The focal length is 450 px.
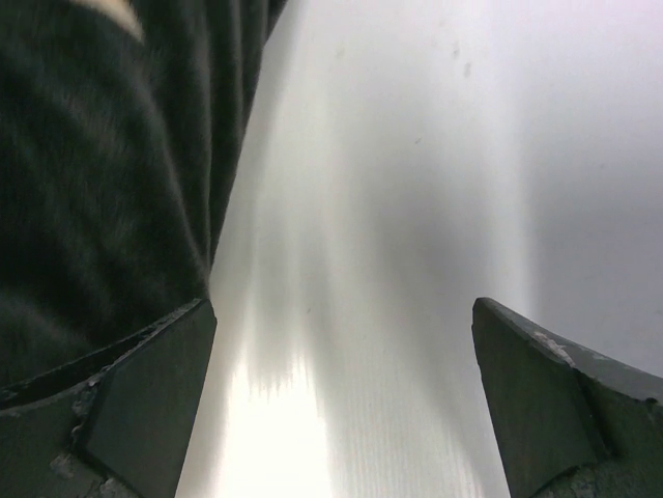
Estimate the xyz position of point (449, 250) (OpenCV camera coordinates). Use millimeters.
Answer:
(76, 1, 285)

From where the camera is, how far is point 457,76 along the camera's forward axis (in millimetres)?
306

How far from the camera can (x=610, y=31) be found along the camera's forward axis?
0.31 meters

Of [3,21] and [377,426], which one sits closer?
[3,21]

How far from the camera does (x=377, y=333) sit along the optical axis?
27.6 centimetres

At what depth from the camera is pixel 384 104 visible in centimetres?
30.3

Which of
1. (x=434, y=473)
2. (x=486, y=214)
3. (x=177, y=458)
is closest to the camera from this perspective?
(x=177, y=458)

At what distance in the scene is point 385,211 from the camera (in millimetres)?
290

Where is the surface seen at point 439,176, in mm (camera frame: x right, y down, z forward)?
(72, -48, 294)

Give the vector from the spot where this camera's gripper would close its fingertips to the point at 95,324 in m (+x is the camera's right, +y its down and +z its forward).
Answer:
(-0.085, 0.007, 0.007)

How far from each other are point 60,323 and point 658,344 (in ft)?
1.06

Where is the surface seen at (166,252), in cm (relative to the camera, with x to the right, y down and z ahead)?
(-6.7, 0.2, 18.3)

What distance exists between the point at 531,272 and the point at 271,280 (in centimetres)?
16.6

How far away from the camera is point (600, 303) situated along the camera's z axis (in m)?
0.28

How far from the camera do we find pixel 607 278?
28.1cm

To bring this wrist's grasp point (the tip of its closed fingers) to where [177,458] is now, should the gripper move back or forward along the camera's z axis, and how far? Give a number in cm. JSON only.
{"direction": "back", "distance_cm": 3.0}

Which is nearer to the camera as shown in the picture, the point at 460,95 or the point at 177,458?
the point at 177,458

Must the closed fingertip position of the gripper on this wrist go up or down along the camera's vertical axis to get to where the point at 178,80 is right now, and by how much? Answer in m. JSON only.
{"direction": "up", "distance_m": 0.085}

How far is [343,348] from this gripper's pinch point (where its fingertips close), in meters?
0.13

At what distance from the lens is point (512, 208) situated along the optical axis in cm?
28.9

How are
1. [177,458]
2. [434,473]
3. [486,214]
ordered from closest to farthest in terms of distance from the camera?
[177,458]
[434,473]
[486,214]

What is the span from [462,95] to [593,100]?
3.60 inches

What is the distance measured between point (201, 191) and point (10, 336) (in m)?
0.10

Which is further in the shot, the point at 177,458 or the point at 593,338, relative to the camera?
the point at 593,338

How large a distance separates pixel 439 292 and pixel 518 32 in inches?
7.66

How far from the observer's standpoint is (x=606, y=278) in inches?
11.05

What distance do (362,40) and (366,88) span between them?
0.119ft
